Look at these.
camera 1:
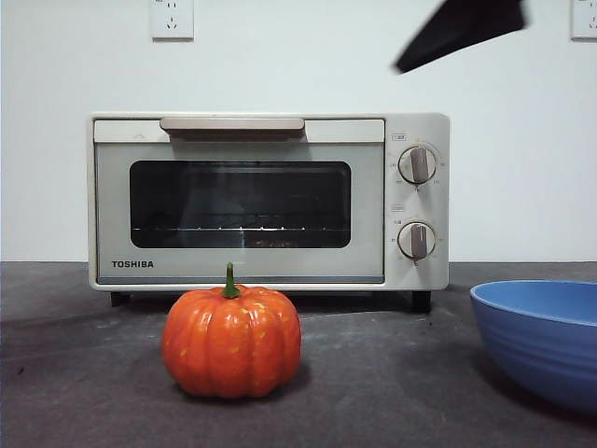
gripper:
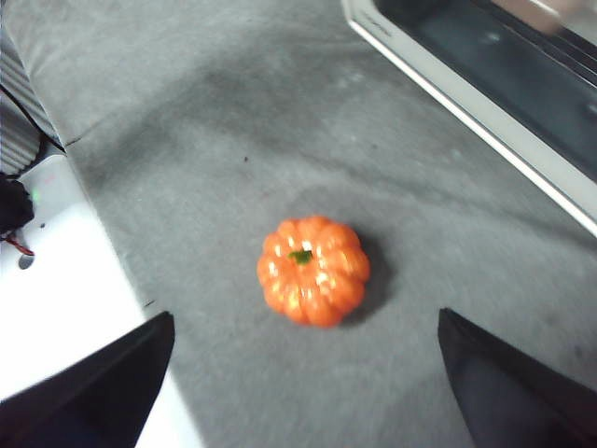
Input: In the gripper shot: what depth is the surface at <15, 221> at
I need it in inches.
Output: 16.9 inches
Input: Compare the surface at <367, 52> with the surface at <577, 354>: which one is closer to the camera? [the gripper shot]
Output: the surface at <577, 354>
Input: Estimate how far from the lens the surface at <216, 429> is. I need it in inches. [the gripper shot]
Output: 12.6 inches
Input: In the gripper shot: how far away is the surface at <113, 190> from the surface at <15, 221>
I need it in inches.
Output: 4.1 inches
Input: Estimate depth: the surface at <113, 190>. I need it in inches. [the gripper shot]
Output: 17.0 inches
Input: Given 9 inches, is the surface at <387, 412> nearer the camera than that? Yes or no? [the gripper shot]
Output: no
